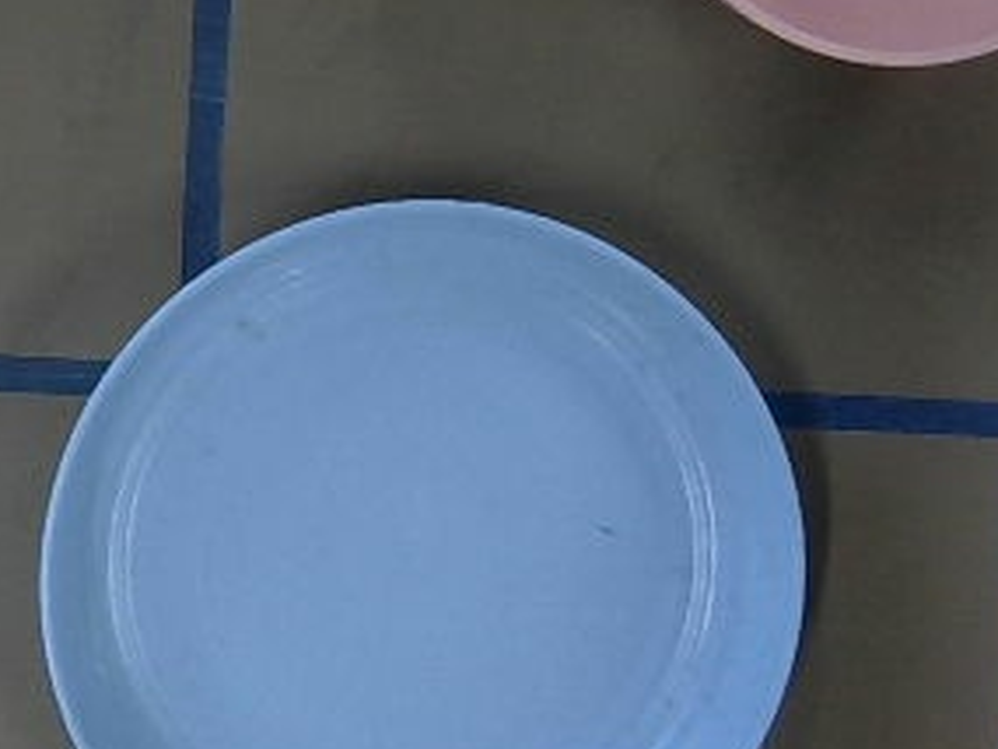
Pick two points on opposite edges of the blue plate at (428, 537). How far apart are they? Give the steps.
True size ~ 20.0 cm
Edge pixels: (43, 579), (800, 579)
Size in the image = 800 - 43 = 757 px
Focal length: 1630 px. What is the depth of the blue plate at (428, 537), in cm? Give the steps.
Depth = focal length * true size / size in the image = 1630 * 20.0 / 757 = 43.1 cm
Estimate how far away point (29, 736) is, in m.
0.452
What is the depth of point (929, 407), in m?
0.453
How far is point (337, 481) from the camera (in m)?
0.445
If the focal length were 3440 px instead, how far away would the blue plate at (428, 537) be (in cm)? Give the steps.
Depth = focal length * true size / size in the image = 3440 * 20.0 / 757 = 90.9 cm
